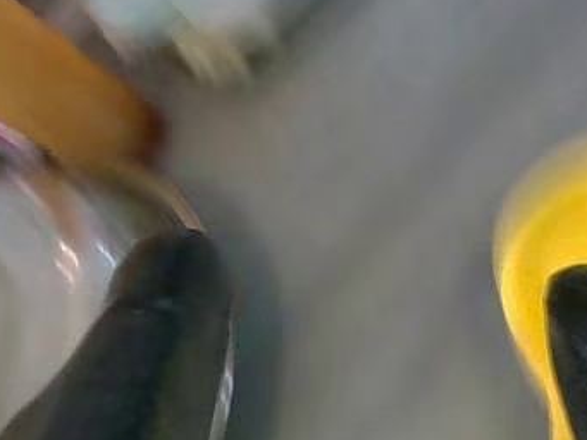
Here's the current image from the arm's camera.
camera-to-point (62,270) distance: 8 inches
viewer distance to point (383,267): 8 inches
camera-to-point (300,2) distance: 10 inches
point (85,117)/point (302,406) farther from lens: Point (85,117)
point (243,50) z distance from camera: 10 inches
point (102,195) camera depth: 9 inches
